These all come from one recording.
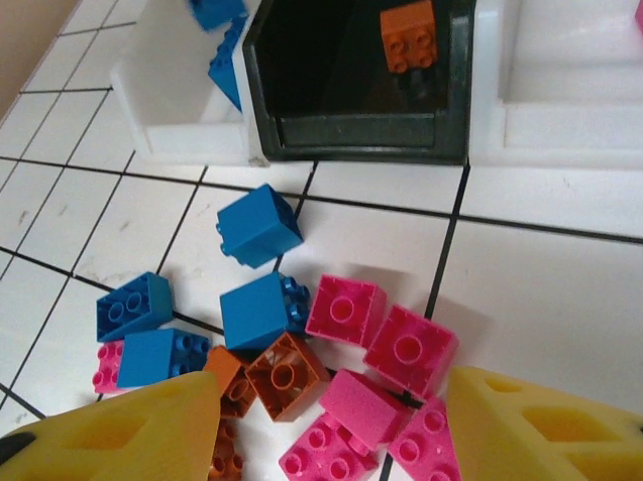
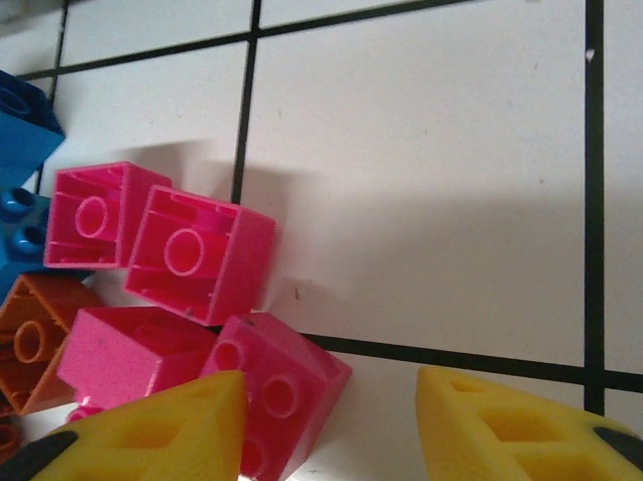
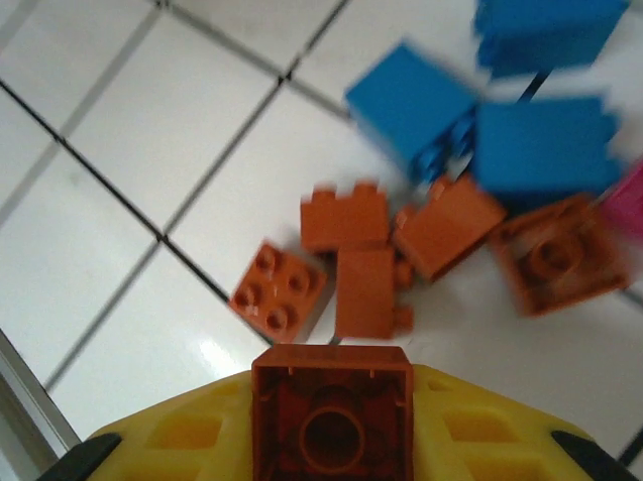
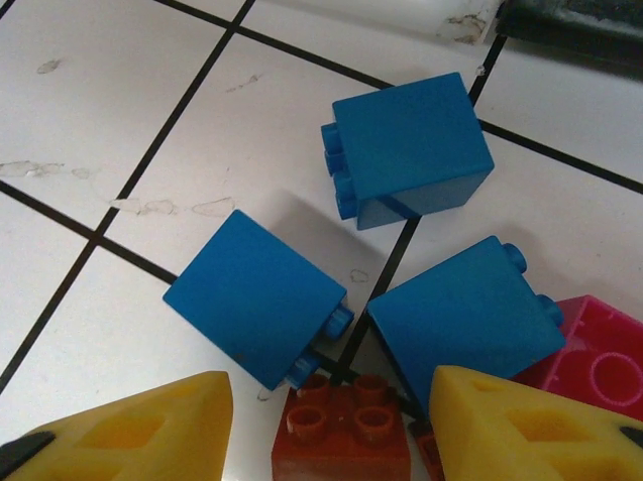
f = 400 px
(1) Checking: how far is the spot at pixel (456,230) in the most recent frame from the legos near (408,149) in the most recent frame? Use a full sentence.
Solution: A string stretched from the spot at pixel (456,230) in the most recent frame to the legos near (408,149) in the most recent frame would measure 1.6 inches.
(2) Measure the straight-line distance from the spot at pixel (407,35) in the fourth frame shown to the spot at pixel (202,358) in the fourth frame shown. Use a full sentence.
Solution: From the spot at pixel (407,35) in the fourth frame shown to the spot at pixel (202,358) in the fourth frame shown it is 5.6 inches.
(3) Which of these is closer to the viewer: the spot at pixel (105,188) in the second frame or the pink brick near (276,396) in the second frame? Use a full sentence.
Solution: When the spot at pixel (105,188) in the second frame and the pink brick near (276,396) in the second frame are compared by distance to the camera, the closer is the pink brick near (276,396) in the second frame.
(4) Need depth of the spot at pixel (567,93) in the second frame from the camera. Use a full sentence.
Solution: The picture puts the spot at pixel (567,93) in the second frame at a depth of 3.9 inches.
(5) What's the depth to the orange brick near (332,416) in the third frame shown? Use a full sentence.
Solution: Looking through the camera, the orange brick near (332,416) in the third frame shown is about 3.2 inches away.
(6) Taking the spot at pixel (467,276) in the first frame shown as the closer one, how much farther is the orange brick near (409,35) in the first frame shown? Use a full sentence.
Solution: The front-to-back separation from the spot at pixel (467,276) in the first frame shown back to the orange brick near (409,35) in the first frame shown is 1.5 inches.
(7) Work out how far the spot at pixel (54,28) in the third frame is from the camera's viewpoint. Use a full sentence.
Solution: From where the picture was taken, the spot at pixel (54,28) in the third frame is about 9.9 inches away.
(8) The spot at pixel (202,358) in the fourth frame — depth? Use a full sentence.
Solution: The depth of the spot at pixel (202,358) in the fourth frame is 5.2 inches.
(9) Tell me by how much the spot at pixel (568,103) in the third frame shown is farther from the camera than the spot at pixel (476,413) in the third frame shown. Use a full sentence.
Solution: Along the depth axis, the spot at pixel (568,103) in the third frame shown lies beyond the spot at pixel (476,413) in the third frame shown by 2.3 inches.
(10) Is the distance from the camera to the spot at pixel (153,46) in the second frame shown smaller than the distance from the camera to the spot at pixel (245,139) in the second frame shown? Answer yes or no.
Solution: no
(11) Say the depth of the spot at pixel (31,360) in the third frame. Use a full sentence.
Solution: In camera coordinates, the spot at pixel (31,360) in the third frame has a depth of 8.1 inches.
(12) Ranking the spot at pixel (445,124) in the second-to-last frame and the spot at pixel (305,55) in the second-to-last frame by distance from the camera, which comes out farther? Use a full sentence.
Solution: Comparing how far the spot at pixel (445,124) in the second-to-last frame and the spot at pixel (305,55) in the second-to-last frame are from the camera, the farther is the spot at pixel (305,55) in the second-to-last frame.
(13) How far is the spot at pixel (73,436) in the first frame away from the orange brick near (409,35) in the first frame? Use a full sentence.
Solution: The actual distance between the spot at pixel (73,436) in the first frame and the orange brick near (409,35) in the first frame is close to 10.1 inches.
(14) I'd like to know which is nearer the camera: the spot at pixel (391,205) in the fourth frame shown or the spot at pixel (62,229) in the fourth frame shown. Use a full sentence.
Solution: Between the spot at pixel (391,205) in the fourth frame shown and the spot at pixel (62,229) in the fourth frame shown, the lens is nearest to the spot at pixel (391,205) in the fourth frame shown.
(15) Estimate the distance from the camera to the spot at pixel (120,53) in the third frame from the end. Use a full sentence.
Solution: Relative to the camera, the spot at pixel (120,53) in the third frame from the end sits at a depth of 6.3 inches.
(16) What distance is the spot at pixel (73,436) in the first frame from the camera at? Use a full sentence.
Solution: Seen from the camera, the spot at pixel (73,436) in the first frame lies at a depth of 2.5 inches.
